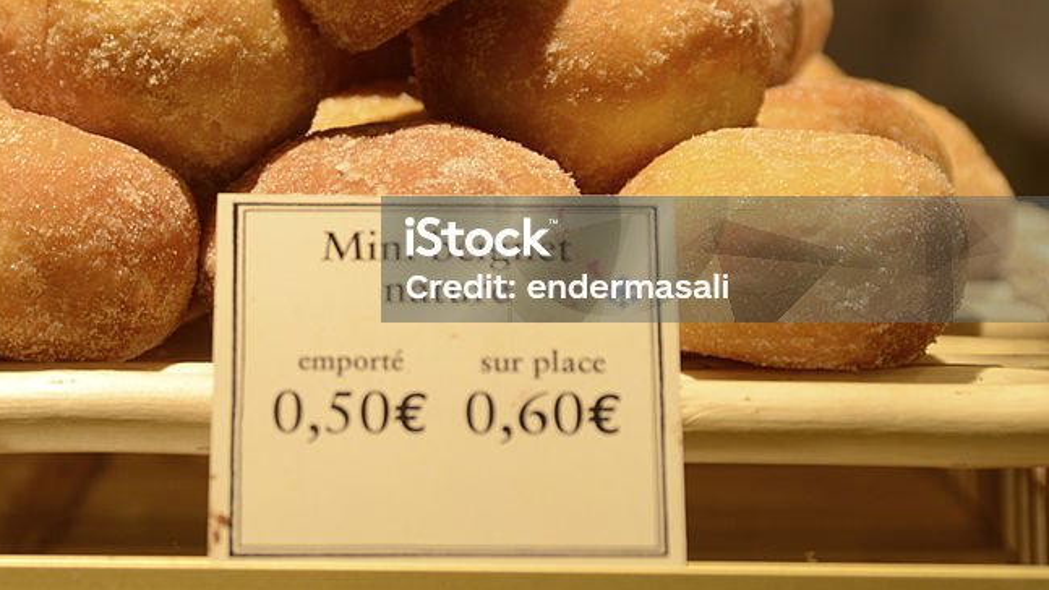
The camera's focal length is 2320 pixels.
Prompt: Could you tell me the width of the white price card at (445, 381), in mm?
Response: The width across the white price card at (445, 381) works out to 69 millimeters.

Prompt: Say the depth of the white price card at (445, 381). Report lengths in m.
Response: Relative to the camera, the white price card at (445, 381) sits at a depth of 0.345 meters.

